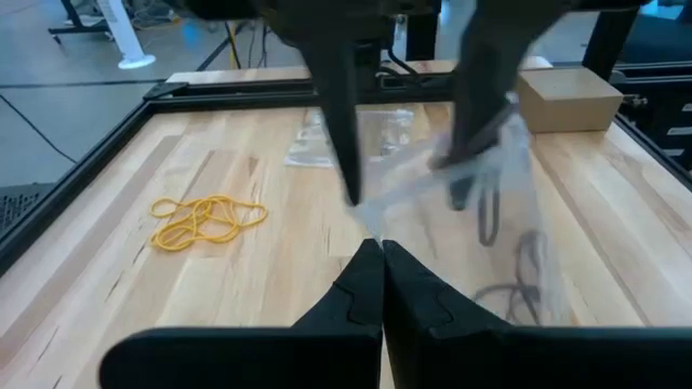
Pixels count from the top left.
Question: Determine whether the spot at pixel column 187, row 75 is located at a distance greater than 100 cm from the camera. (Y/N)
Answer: N

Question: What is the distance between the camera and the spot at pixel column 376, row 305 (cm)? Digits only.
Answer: 6.6

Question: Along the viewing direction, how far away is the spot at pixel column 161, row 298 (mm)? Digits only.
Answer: 315

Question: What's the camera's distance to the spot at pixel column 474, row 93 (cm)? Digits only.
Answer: 11.1

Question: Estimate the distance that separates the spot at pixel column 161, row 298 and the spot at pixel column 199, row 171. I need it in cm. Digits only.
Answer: 19.6

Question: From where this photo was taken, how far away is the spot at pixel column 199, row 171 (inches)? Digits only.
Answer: 18.2

